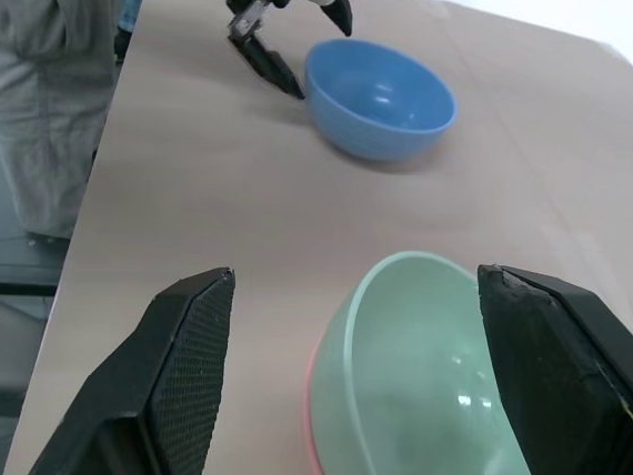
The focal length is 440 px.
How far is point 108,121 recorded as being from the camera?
31.0 centimetres

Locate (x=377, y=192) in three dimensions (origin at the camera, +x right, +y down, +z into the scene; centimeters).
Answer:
(4.8, -3.6, 34.4)

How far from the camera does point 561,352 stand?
0.067 metres

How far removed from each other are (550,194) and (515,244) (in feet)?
0.330

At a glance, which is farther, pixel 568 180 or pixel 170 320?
pixel 568 180

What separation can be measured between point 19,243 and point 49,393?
2.995 ft

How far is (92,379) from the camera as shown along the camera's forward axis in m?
0.061

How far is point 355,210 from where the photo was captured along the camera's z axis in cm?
32.6

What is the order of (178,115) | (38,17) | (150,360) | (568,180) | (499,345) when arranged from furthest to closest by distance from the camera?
(38,17), (568,180), (178,115), (499,345), (150,360)

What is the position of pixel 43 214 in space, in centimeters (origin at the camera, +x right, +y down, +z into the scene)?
(-57.7, -4.9, 91.8)

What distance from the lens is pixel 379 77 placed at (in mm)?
396

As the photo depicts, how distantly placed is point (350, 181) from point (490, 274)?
0.252 m

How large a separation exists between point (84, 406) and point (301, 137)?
317mm

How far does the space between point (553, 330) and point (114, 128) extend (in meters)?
0.314

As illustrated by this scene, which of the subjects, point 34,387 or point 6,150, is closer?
point 34,387

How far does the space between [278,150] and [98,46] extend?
0.637 metres

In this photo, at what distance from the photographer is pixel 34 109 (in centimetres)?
79.8

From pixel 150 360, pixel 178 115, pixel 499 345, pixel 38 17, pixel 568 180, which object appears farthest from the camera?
pixel 38 17

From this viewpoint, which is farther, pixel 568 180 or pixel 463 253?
pixel 568 180

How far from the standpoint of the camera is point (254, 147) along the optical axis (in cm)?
33.4

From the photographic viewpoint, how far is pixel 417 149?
0.348 m

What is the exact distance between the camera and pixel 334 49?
0.363 meters

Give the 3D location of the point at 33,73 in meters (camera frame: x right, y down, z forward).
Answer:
(-0.494, -0.287, 0.753)
